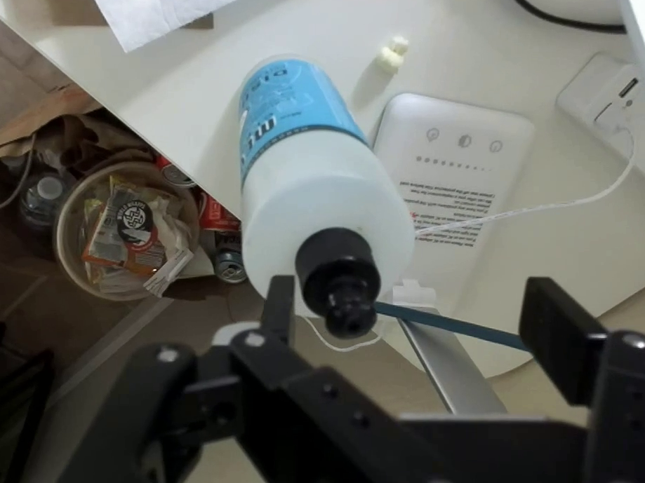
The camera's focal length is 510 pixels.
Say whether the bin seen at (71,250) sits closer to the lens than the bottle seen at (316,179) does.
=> No
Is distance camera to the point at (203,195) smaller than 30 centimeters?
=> No
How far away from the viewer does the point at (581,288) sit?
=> 45.6 centimeters
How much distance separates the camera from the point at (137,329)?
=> 123.5 centimeters
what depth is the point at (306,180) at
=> 17.0 centimeters
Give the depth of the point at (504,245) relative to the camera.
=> 41.7 centimeters
